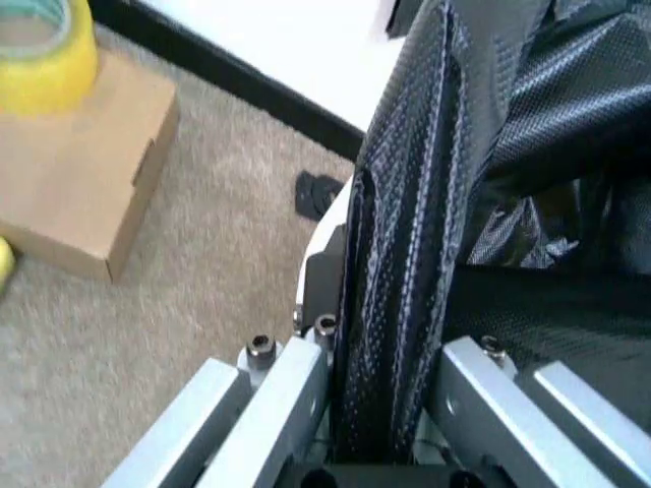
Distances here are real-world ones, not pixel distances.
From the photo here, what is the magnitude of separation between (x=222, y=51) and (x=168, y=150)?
129mm

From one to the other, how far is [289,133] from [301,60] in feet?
0.30

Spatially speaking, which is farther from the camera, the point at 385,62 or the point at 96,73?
the point at 385,62

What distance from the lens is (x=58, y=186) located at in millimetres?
308

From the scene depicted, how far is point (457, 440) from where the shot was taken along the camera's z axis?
3.12 inches

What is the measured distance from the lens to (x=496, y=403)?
6.7 cm

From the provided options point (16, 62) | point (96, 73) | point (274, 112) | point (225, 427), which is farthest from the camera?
point (274, 112)

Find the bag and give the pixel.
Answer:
(392,263)

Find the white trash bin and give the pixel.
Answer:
(322, 242)

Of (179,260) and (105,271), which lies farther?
(179,260)

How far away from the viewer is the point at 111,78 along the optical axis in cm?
36.2

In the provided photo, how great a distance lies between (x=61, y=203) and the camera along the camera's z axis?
30.5cm

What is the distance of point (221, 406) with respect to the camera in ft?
0.24

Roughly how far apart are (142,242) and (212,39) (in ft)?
0.74

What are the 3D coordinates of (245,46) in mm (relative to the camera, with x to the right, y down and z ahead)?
(-107, -205, 446)

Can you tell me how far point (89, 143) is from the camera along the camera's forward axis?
0.33 meters

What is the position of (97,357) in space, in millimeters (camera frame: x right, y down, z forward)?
(-226, 81, 326)

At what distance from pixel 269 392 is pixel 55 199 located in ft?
1.11

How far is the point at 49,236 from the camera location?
0.965 feet
